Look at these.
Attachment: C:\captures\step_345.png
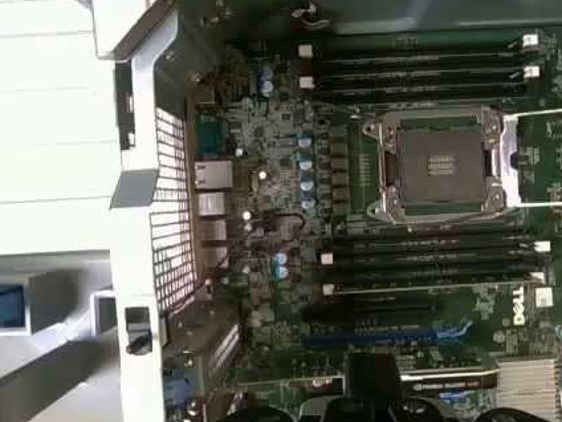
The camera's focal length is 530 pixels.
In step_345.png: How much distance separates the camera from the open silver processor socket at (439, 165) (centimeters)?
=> 34.7 cm
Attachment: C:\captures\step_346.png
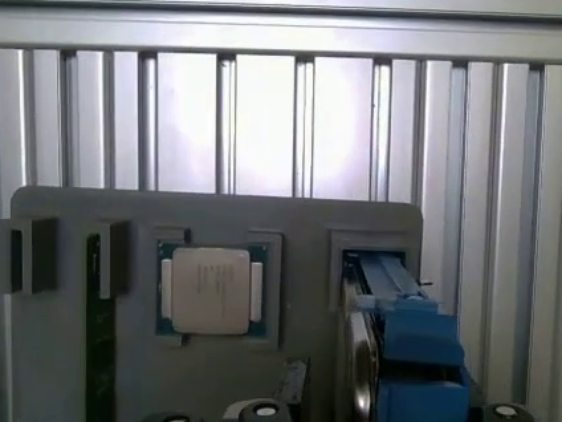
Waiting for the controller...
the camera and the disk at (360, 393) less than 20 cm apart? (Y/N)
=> Y
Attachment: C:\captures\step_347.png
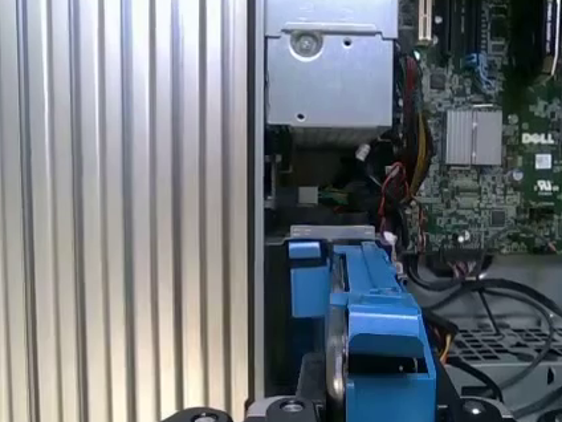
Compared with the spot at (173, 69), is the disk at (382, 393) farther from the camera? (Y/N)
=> N
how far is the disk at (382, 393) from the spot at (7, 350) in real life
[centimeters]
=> 41.8 cm
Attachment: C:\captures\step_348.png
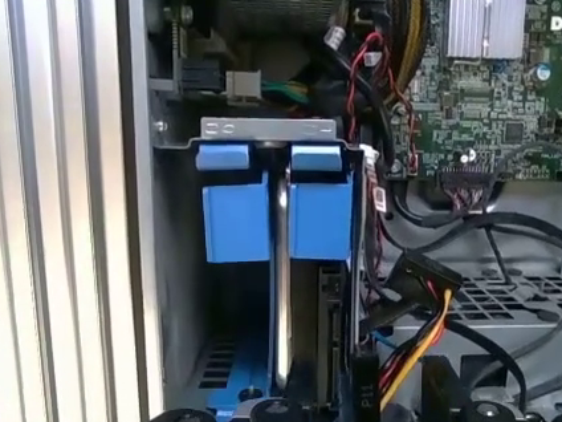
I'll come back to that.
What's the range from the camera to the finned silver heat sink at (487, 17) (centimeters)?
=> 28.9 cm
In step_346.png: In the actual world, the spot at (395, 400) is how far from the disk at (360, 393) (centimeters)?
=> 1.3 cm
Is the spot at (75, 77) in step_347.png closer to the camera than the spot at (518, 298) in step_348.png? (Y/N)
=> N
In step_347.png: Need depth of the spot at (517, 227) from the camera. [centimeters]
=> 40.4 cm
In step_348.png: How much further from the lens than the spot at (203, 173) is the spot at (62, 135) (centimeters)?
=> 16.0 cm
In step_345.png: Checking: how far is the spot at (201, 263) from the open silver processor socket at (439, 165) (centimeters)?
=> 17.0 cm
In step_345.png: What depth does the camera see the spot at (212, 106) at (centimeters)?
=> 35.6 cm
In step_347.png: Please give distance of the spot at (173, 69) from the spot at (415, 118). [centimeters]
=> 20.6 cm
